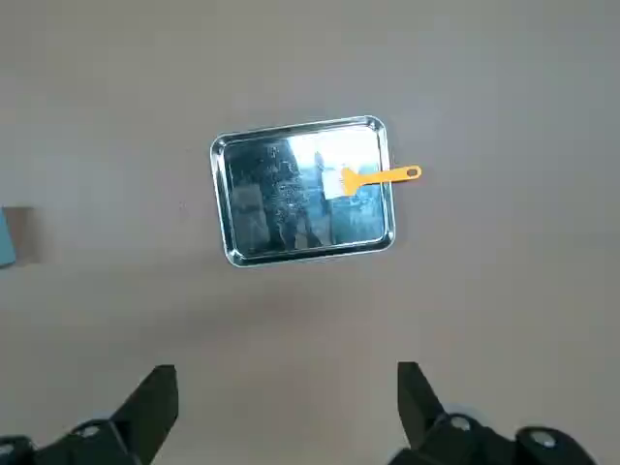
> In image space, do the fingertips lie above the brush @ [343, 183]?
no
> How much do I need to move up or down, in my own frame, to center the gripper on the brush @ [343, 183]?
up by 83 millimeters
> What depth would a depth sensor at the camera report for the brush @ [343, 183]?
around 581 millimeters
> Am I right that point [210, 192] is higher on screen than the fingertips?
yes
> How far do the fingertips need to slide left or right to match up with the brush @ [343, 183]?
right by 57 millimeters
